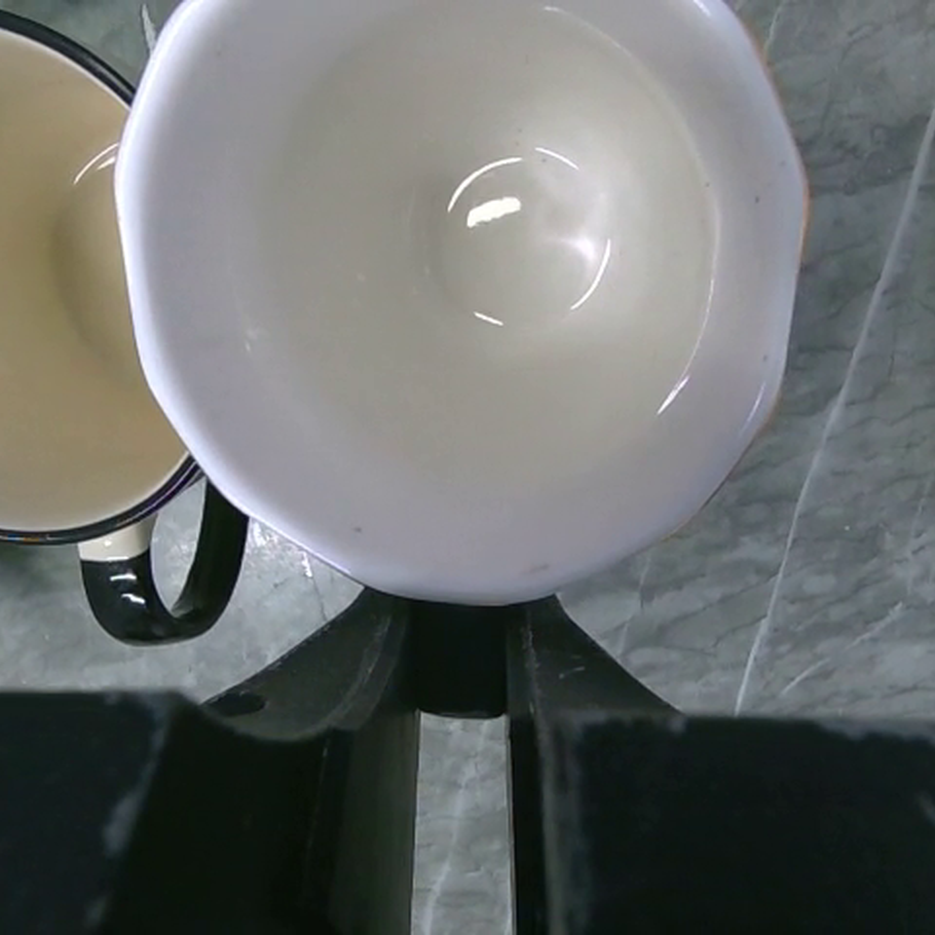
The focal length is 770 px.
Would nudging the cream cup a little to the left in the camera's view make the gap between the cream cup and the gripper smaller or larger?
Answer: Larger
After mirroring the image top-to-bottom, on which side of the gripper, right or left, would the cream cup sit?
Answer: Left
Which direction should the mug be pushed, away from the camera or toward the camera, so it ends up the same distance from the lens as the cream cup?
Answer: Away from the camera
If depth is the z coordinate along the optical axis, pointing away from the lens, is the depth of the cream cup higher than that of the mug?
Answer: Yes
